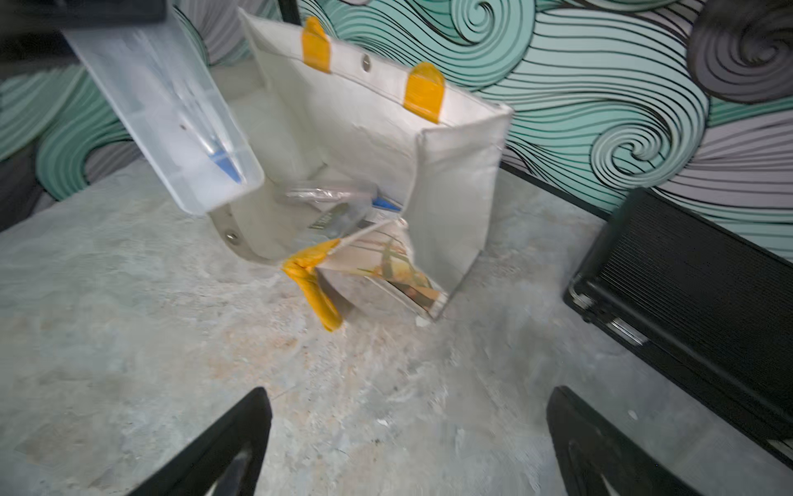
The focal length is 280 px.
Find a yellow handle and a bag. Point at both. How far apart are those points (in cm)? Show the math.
Yellow handle: pixel (298, 265), depth ≈ 20.7 cm
Bag: pixel (343, 116), depth ≈ 31.2 cm
Gap across the image ≈ 14.9 cm
Depth gap = 31.2 - 20.7 = 10.5 cm
Total distance = sqrt(gap across the image^2 + depth gap^2) = sqrt(14.9^2 + 10.5^2) = 18.2 cm
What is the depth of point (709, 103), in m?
0.333
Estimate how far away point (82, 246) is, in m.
0.397
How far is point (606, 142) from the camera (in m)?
0.420
